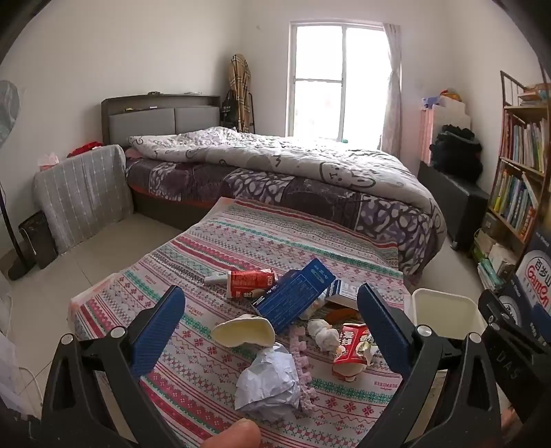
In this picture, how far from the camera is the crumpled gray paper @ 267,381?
It's roughly 20.0 centimetres from the lens.
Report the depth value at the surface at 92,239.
Roughly 97.9 centimetres from the viewpoint.
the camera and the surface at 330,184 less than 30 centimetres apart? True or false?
false
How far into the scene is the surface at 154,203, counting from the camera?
The depth is 114.7 centimetres.
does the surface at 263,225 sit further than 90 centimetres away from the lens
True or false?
false
